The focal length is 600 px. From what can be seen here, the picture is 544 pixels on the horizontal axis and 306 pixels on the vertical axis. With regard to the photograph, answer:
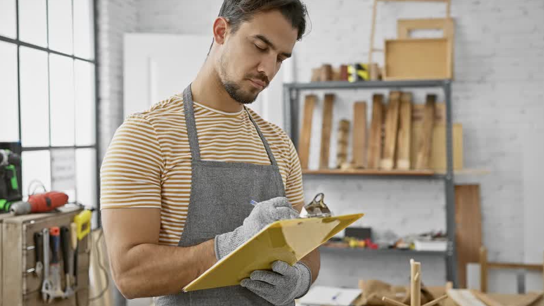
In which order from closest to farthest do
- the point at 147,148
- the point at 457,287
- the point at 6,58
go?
the point at 147,148, the point at 6,58, the point at 457,287

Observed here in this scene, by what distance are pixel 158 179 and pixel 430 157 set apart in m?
3.56

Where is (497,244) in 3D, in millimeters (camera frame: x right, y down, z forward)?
(1778, 724, 4708)

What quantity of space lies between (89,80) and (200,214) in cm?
338

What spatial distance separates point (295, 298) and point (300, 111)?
138 inches

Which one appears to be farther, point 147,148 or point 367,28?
point 367,28

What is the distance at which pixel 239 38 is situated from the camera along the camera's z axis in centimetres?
152

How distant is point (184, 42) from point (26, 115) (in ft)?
4.56

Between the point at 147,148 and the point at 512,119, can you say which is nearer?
the point at 147,148

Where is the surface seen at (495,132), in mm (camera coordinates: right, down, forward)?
(1760, -158, 4723)

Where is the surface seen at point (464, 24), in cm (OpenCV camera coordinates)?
(152, -101, 475)

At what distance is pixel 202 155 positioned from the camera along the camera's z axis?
1.51m

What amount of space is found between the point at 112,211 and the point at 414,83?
11.8ft

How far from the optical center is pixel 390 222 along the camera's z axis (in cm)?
481

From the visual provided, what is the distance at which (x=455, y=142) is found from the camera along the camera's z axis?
4623 mm

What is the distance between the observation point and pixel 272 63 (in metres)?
1.54

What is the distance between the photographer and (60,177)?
161 inches

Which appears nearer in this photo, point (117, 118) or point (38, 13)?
point (38, 13)

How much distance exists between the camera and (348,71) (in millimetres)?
4594

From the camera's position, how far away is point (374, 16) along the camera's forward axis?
15.7 feet

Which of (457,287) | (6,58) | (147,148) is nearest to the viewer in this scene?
(147,148)

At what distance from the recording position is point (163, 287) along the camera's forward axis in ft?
4.39

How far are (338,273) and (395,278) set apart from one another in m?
0.46
